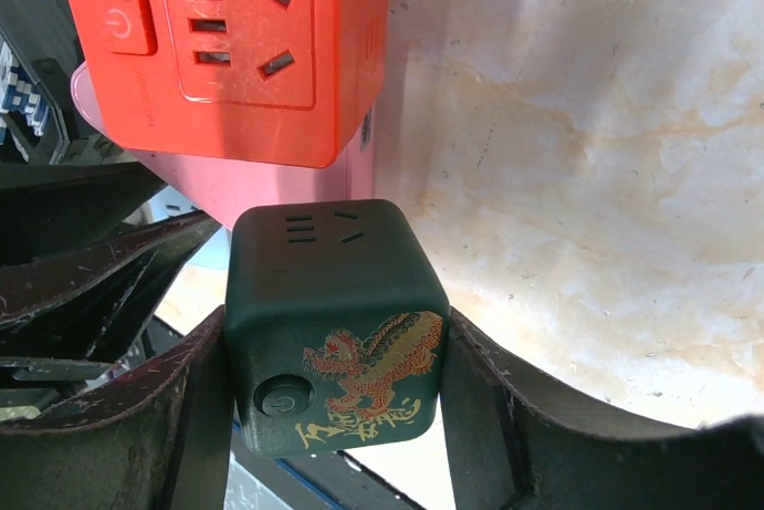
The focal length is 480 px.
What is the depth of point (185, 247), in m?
0.203
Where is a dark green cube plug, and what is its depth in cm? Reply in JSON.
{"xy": [335, 326], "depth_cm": 11.3}
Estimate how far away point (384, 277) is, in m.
0.120
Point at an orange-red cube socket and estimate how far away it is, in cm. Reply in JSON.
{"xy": [234, 62], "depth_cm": 11.1}
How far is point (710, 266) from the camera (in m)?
0.144
